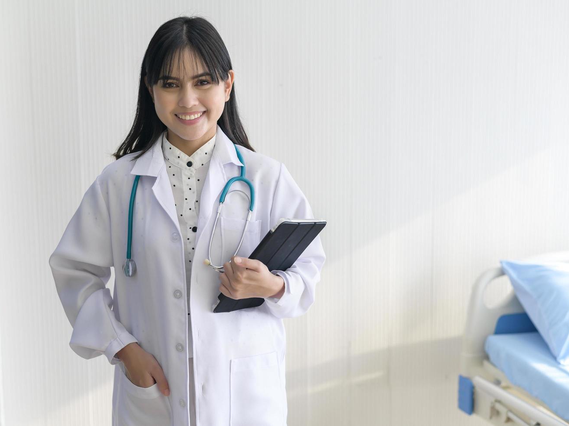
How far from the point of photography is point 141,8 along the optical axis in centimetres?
182

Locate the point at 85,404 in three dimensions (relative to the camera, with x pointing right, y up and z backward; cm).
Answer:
(-69, -66, -190)

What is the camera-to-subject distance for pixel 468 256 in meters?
2.23

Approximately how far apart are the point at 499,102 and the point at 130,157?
1563 millimetres

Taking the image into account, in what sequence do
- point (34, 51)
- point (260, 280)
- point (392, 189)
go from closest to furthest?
1. point (260, 280)
2. point (34, 51)
3. point (392, 189)

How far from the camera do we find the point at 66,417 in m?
1.90

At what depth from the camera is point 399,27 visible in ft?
6.73

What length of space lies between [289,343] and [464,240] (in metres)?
0.80

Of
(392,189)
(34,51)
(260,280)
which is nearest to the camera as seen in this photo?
(260,280)

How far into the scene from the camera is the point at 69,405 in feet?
6.22

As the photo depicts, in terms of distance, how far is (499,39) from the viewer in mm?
2158

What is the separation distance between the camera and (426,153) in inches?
84.1

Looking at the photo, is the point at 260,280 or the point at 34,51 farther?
the point at 34,51

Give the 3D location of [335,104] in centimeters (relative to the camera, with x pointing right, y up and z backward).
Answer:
(19, 39, -202)

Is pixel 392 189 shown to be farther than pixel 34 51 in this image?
Yes

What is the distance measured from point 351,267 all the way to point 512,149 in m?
0.80

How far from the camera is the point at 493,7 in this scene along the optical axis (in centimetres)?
214

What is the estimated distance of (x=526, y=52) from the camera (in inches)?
86.1

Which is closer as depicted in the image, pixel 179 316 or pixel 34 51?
pixel 179 316

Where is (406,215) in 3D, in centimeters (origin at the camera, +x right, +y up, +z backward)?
(47, -1, -214)

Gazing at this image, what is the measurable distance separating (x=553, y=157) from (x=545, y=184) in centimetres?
11

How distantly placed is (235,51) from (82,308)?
1108mm

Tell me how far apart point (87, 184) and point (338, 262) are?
934mm
